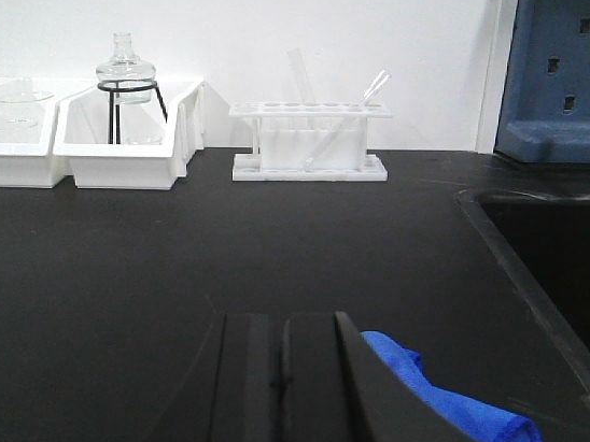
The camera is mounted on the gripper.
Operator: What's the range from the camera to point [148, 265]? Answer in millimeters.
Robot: 524 millimeters
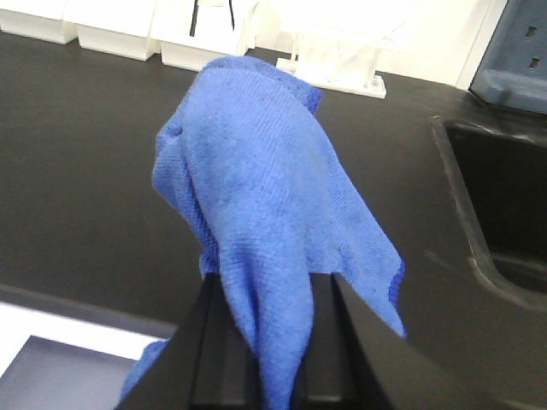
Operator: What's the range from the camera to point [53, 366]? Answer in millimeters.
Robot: 366 millimeters
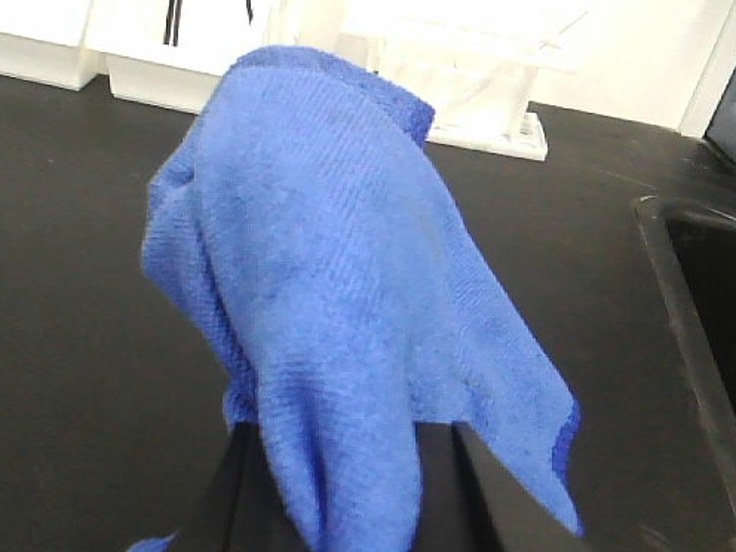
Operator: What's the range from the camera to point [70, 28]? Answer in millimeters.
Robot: 652 millimeters
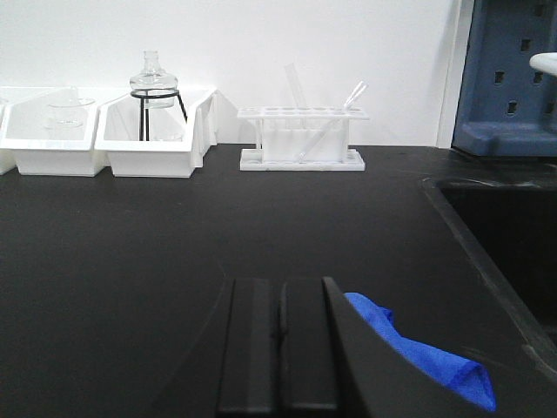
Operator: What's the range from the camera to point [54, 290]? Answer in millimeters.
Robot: 430 millimeters
